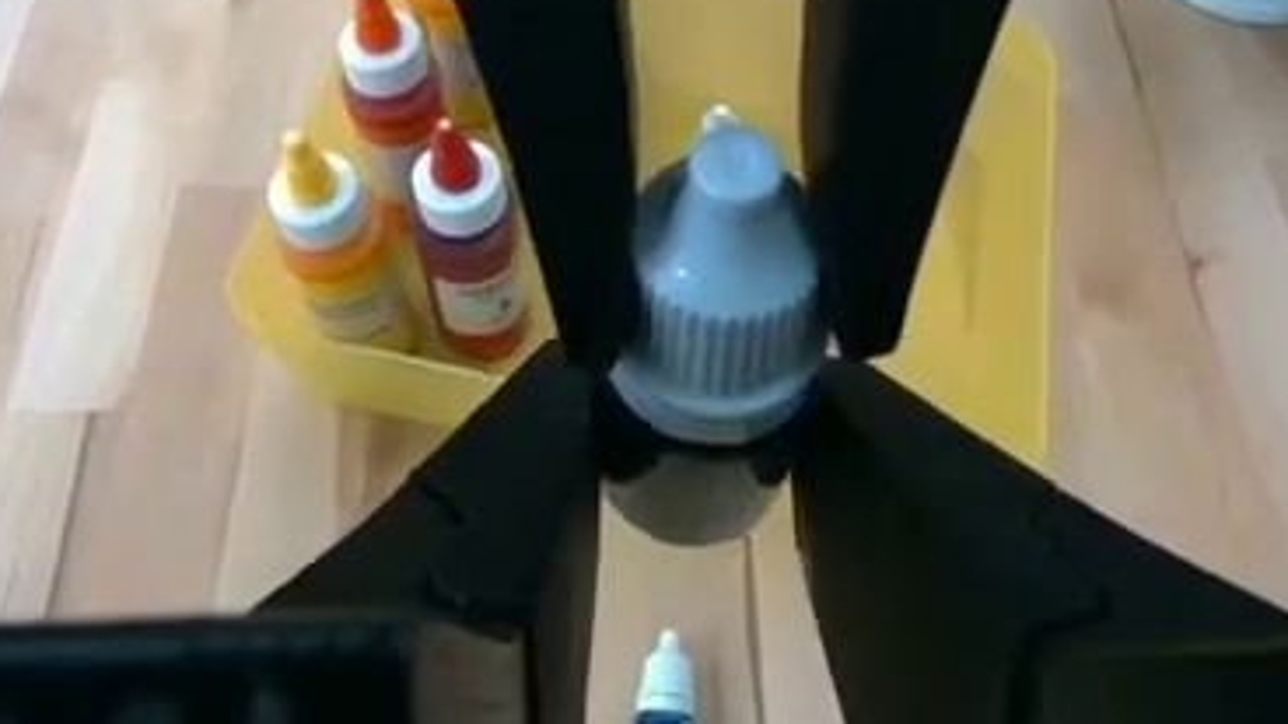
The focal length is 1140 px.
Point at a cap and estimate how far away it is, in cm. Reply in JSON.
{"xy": [379, 40], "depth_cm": 36.6}
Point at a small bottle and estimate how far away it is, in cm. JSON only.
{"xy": [334, 253], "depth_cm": 34.5}
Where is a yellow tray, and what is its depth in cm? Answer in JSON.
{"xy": [715, 8], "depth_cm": 46.0}
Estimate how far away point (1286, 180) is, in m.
0.46
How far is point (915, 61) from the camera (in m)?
0.07
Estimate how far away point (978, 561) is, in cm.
6.8
